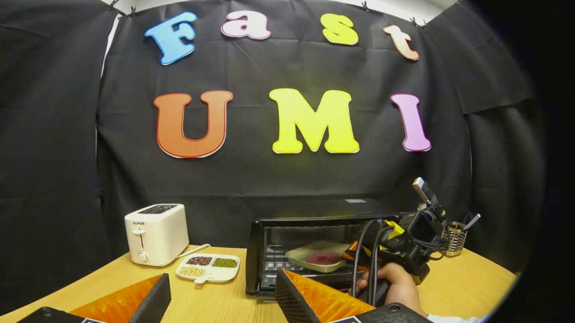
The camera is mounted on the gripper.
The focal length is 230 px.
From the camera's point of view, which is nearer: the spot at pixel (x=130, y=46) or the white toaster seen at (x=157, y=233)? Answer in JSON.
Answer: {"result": "white toaster seen at (x=157, y=233)"}
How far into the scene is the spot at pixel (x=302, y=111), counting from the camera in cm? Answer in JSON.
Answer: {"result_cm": 80.8}
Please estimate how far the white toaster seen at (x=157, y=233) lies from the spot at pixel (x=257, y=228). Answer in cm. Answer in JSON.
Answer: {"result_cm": 27.0}
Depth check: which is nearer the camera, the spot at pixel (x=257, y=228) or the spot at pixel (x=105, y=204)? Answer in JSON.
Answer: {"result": "spot at pixel (x=257, y=228)"}
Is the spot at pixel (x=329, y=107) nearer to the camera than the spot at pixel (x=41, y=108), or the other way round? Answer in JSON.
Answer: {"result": "spot at pixel (x=41, y=108)"}
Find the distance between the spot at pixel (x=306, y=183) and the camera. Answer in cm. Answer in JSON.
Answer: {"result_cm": 77.1}
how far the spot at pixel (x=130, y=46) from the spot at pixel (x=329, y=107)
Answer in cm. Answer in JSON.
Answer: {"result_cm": 89.3}
